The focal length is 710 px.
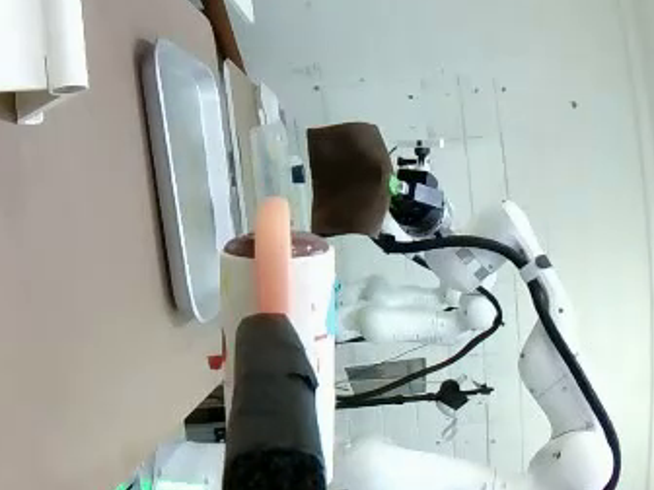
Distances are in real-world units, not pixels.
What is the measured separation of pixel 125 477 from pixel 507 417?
3465mm

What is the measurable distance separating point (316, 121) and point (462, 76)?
85.0cm

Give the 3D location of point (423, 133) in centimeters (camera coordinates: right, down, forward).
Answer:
(53.5, -61.5, 383.9)

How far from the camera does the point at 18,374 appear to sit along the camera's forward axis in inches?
18.21

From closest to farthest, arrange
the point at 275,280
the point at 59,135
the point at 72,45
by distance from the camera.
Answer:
the point at 275,280 < the point at 72,45 < the point at 59,135

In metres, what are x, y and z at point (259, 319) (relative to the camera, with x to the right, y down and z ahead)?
(-0.017, 0.019, 0.179)

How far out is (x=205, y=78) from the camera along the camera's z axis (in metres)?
1.05

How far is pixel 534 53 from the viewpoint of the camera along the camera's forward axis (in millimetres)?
3717

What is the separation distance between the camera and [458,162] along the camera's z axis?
150.45 inches

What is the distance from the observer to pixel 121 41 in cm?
75.5

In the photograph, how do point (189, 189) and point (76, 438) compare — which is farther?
point (189, 189)

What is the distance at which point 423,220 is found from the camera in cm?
110.8

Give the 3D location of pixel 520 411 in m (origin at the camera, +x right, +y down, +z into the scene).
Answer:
(1.101, 0.899, 3.789)

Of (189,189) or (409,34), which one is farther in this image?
(409,34)

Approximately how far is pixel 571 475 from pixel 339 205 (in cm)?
54.4

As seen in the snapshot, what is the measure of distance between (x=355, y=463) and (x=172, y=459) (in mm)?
289

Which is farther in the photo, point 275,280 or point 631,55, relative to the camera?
point 631,55

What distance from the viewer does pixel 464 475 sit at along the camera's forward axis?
3.370 feet

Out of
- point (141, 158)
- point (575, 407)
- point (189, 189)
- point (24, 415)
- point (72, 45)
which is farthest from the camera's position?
point (575, 407)

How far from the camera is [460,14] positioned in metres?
3.77

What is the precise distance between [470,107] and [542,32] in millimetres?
607

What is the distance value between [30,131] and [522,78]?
357.3cm

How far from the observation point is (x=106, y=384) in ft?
2.02
